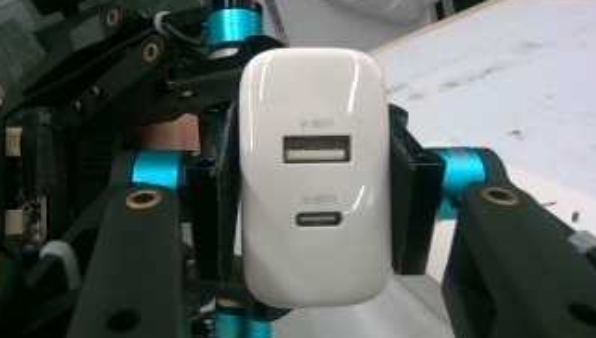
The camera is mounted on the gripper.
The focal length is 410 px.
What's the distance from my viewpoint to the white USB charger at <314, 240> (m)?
0.086 m.
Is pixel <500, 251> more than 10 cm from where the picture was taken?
No.
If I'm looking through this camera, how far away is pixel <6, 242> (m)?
0.128 m.
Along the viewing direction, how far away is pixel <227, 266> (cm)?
8.8 cm.
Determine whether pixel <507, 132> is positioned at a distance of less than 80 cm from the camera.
Yes.
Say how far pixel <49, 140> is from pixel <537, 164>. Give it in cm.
28.4 cm.
